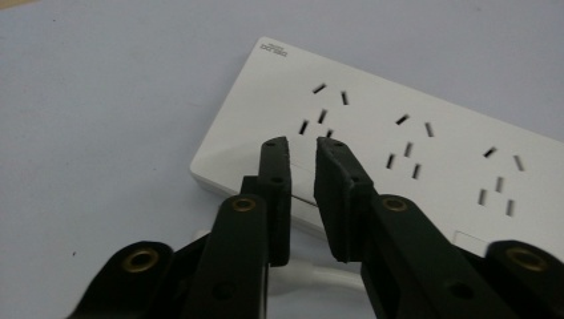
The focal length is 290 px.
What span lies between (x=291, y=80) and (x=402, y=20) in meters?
0.10

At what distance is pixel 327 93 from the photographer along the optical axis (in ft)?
0.48

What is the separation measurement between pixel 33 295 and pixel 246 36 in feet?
0.59

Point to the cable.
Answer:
[313, 275]

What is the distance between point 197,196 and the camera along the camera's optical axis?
0.15 metres

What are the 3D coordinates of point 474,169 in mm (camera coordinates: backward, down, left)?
(-134, 5, -90)

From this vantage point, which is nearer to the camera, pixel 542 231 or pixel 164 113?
pixel 542 231

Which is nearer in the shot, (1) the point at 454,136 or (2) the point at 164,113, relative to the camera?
(1) the point at 454,136

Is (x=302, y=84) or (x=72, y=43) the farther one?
(x=72, y=43)

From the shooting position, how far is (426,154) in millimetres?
136

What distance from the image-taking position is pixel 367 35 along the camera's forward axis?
0.19m

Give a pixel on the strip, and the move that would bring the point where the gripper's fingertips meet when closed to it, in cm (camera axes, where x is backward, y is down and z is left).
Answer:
[399, 133], offset (-2.8, -1.5, -4.7)

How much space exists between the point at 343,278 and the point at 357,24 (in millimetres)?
158

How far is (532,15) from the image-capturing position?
19.5 centimetres

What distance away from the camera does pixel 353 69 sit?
151mm

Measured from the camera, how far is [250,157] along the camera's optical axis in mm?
134

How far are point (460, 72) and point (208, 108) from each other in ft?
0.52

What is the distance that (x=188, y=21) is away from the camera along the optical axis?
0.19 meters

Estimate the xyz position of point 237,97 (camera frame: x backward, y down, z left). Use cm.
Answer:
(-14.4, -3.1, 2.2)
